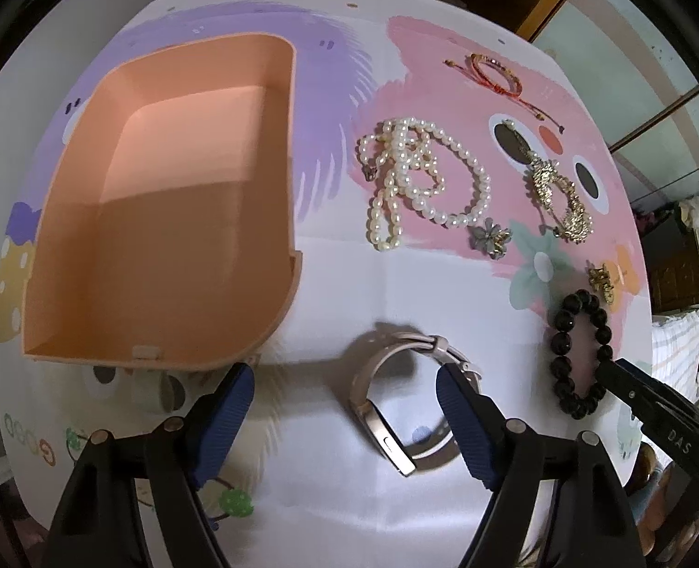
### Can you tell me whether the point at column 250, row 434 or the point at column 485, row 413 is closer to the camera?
point at column 485, row 413

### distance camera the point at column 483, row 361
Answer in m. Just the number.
0.141

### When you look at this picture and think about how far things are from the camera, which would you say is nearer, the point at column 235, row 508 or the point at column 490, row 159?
point at column 235, row 508

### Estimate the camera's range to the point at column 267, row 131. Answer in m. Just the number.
0.143

